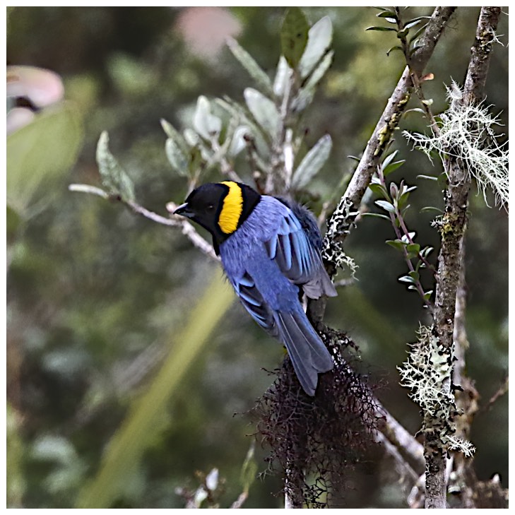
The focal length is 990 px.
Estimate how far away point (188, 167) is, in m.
0.891
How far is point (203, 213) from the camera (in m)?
0.792
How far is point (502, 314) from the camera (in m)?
0.911
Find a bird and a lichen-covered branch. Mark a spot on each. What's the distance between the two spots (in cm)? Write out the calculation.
Bird: pixel (269, 265), depth ≈ 77.5 cm
Lichen-covered branch: pixel (451, 272), depth ≈ 72.1 cm
Gap in the image plane ≈ 13.3 cm
Depth gap = 77.5 - 72.1 = 5.4 cm
Total distance = √(gap in the image plane² + depth gap²) = √(13.3² + 5.4²) = 14.4 cm
